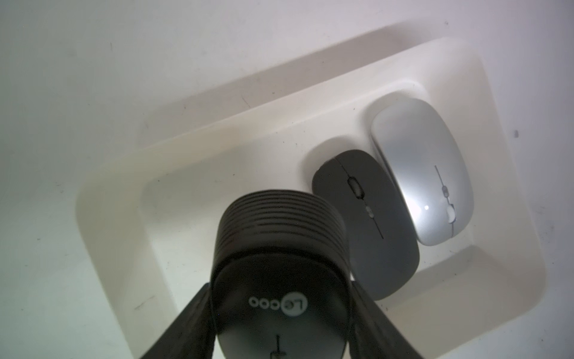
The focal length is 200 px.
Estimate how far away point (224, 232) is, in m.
0.087
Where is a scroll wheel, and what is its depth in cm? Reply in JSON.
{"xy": [353, 183], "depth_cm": 14.8}
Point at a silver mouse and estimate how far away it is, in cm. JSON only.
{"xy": [417, 147], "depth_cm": 15.9}
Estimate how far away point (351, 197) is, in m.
0.148
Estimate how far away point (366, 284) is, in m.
0.149
